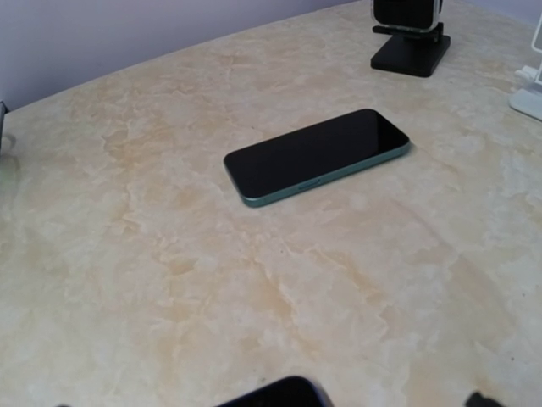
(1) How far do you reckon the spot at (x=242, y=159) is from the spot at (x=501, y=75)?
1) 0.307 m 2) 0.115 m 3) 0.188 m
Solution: 1)
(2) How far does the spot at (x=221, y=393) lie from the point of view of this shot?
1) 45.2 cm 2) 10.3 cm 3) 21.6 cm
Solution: 3)
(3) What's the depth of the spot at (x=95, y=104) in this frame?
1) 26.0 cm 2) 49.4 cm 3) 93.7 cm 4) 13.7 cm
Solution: 2)
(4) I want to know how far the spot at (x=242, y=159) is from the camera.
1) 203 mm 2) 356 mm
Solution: 2)
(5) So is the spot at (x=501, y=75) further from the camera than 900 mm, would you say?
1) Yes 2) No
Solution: 2)
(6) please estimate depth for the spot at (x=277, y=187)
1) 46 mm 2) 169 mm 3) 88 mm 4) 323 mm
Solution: 4)
